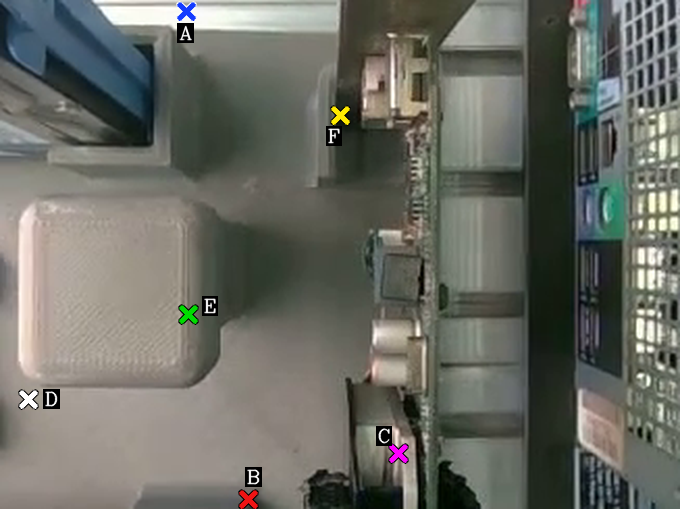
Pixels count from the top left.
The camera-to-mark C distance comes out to 6 inches.
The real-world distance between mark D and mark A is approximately 5 inches.
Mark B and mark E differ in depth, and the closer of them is mark E.
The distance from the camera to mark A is 11 inches.
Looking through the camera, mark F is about 9 inches away.
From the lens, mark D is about 10 inches away.
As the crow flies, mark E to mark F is 5 inches.
